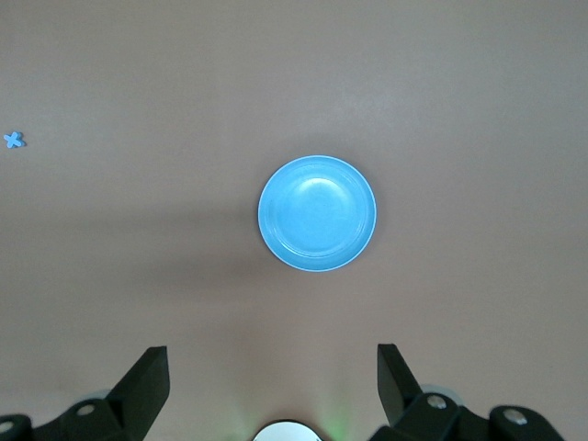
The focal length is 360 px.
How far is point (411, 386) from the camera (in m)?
0.114
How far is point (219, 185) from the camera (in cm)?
61.0
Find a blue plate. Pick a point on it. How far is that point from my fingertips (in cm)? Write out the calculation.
Where the fingertips would meet: pixel (272, 351), depth ≈ 16.4 cm
Blue plate: pixel (317, 202), depth ≈ 60.8 cm
Ahead = object depth - fingertip depth = 60.8 - 16.4 = 44.4 cm
Right of the fingertips ≈ 4.7 cm
Down from the fingertips ≈ -9.3 cm
Straight-line distance = √(ahead² + right² + down²) = √(44.4² + 4.7² + (-9.3)²) = 45.6 cm
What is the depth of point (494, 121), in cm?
58.1
